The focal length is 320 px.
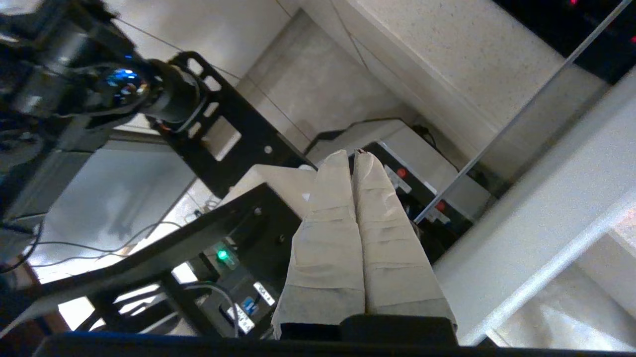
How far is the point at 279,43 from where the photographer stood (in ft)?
4.226

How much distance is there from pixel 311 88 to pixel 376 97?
264 mm

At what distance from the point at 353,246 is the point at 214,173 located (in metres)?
0.489

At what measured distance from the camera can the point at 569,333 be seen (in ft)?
3.149

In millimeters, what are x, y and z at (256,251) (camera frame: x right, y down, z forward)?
(-49, 57, 248)

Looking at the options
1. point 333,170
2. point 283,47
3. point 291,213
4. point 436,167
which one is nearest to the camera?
point 333,170

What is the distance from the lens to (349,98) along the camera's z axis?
1.219 metres

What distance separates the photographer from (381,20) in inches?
15.84

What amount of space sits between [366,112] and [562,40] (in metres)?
0.867

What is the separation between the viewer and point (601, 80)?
34.2 centimetres

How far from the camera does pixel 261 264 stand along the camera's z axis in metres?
0.248

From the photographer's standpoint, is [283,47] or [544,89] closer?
[544,89]

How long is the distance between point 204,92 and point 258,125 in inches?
4.07

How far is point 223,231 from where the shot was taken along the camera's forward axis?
24.4cm

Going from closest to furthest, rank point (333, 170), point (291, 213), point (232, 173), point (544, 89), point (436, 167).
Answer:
point (333, 170) → point (291, 213) → point (544, 89) → point (232, 173) → point (436, 167)

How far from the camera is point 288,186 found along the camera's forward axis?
298 millimetres

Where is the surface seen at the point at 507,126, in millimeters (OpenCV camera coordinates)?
(223, -61, 376)

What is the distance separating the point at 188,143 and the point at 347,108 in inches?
30.77

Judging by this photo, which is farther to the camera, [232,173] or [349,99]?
[349,99]

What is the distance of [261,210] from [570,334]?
116.8 centimetres

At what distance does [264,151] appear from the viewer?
0.527 meters

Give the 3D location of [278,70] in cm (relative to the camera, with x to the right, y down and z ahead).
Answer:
(-16.3, -44.0, 130.3)

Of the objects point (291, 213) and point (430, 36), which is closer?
point (291, 213)
